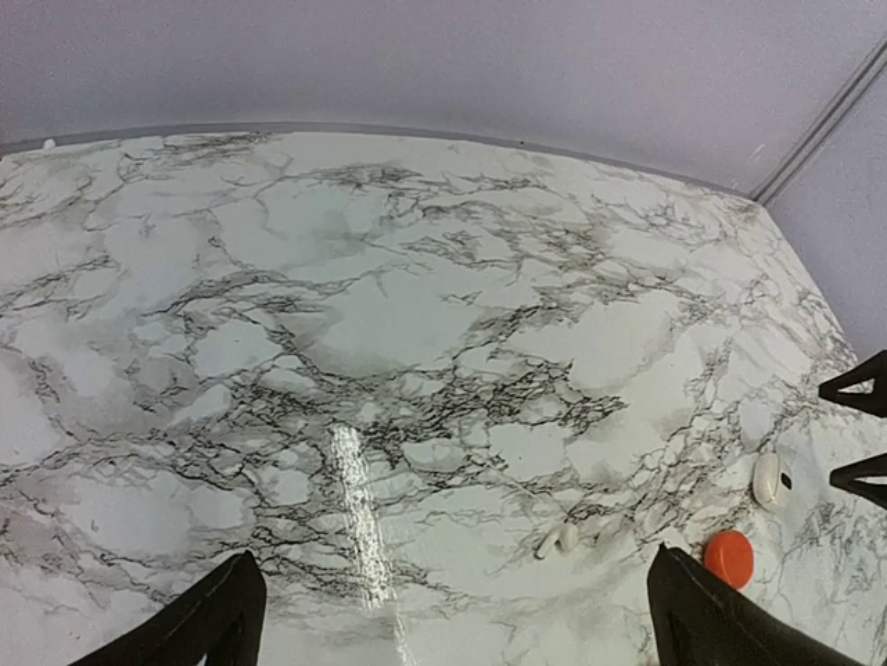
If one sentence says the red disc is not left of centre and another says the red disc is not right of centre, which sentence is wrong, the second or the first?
The second.
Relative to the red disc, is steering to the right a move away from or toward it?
Toward.
